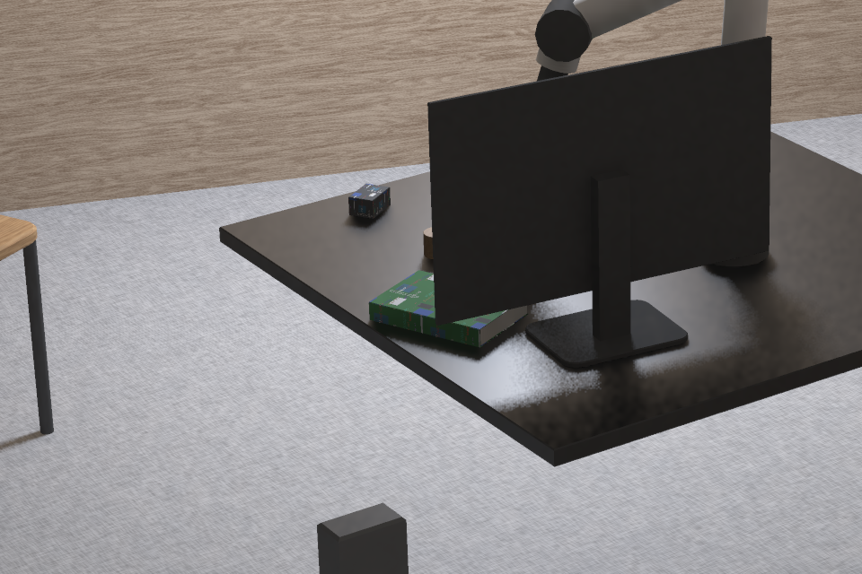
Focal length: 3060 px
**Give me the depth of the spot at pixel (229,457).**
6.19 metres

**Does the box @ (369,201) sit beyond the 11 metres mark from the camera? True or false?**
False

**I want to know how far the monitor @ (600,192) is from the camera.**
4.68 metres

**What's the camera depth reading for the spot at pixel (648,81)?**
4.68 metres

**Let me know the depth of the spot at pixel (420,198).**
5.36 metres

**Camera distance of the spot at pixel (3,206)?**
7.41 metres

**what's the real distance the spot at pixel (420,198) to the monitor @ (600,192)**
0.74 metres

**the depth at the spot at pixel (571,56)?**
5.00 metres

